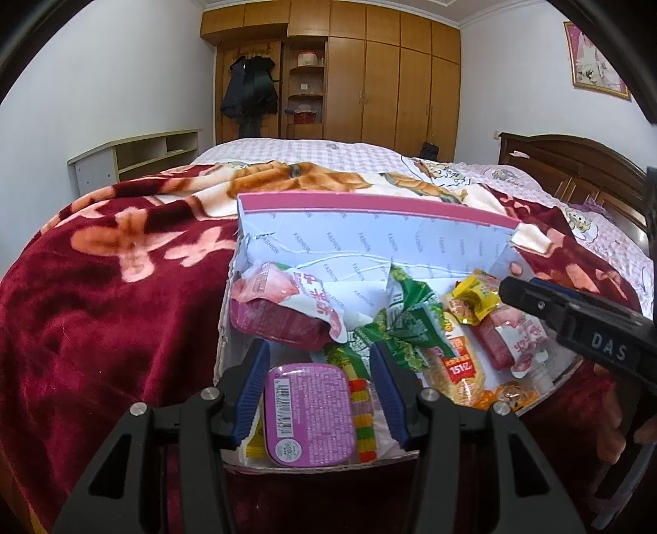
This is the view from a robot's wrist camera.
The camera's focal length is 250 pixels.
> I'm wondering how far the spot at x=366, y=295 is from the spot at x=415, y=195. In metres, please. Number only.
0.45
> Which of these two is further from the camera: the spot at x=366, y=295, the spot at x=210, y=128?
spot at x=210, y=128
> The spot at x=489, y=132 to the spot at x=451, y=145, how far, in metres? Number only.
0.67
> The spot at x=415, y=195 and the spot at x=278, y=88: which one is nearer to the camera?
spot at x=415, y=195
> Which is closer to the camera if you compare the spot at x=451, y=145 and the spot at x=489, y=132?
spot at x=489, y=132
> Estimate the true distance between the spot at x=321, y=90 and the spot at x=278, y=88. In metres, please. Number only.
0.54
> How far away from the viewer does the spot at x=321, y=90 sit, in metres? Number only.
2.40
